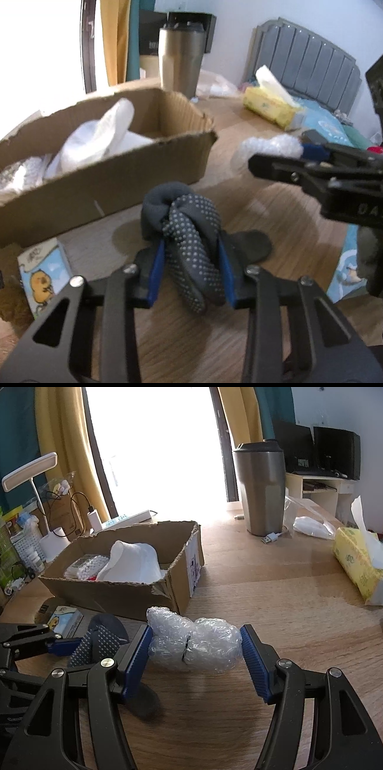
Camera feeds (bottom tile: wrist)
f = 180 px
Which is further off, the box at pixel (x=128, y=589) or the steel tumbler at pixel (x=260, y=486)?
Answer: The steel tumbler
Which one is farther, camera-wise: point (x=251, y=549) or point (x=164, y=680)?
Answer: Point (x=251, y=549)
Tell me the distance from the viewpoint to the cotton swab pack at pixel (x=86, y=567). No need to be exact. Say it as you would aloud.
Answer: Twenty-seven centimetres
Distance of point (x=247, y=682) from camera < 23 centimetres?
Answer: Yes
distance from camera to point (x=109, y=444)? No need to be exact. Say it as you would aloud.
Answer: Ninety centimetres
Compare point (x=155, y=538) with point (x=41, y=551): which one is closer to the camera?
Answer: Point (x=155, y=538)
What distance is there between the steel tumbler at pixel (x=260, y=486) and the box at pixel (x=128, y=589)? No need to be exact. Say it as you would aloud.
Answer: Twenty-four centimetres
Quick one: depth of point (x=260, y=696)? No need to be exact. Say it as you would aloud.
Answer: Seven centimetres
